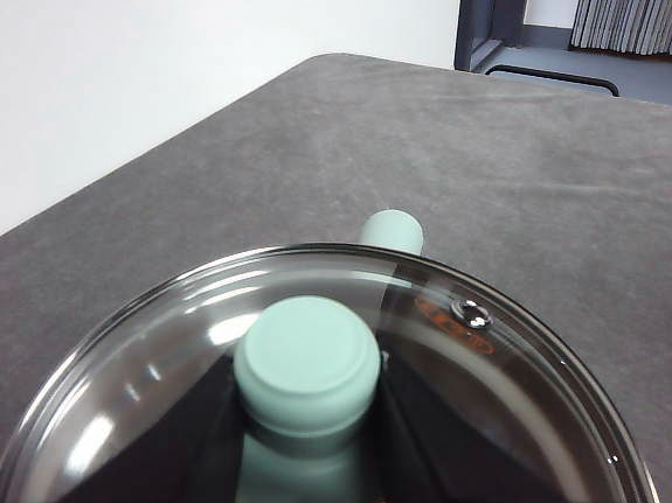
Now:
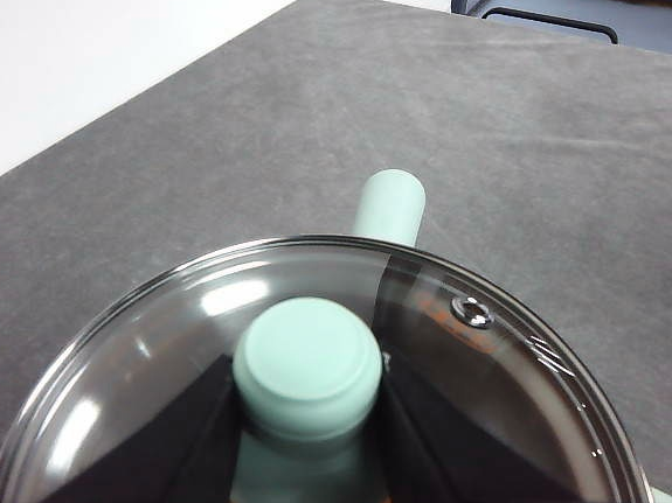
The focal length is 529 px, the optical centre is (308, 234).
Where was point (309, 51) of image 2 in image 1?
[316, 107]
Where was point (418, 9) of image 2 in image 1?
[420, 67]
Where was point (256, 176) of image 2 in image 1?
[264, 223]
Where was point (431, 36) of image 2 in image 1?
[433, 91]
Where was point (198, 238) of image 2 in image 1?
hidden
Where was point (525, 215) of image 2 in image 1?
[527, 258]
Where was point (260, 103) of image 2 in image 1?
[268, 154]
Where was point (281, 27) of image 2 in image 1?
[289, 85]
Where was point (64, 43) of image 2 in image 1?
[86, 101]
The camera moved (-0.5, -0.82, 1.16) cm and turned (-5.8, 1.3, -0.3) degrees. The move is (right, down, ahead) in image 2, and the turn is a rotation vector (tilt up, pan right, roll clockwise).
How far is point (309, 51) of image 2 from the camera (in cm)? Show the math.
In image 1: (316, 107)
Lens distortion: small
Corrected for the turn = (316, 107) rotated by (5.8, -1.3, 0.3) degrees = (305, 49)
Shift in x = 305 - 309 = -4 px, too small to triangulate
Estimated depth ~ 64.4 cm
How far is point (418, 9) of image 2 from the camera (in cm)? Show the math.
In image 1: (420, 67)
Lens distortion: small
Corrected for the turn = (420, 67) rotated by (5.8, -1.3, 0.3) degrees = (413, 7)
Shift in x = 413 - 418 = -5 px, too small to triangulate
Estimated depth ~ 72.5 cm
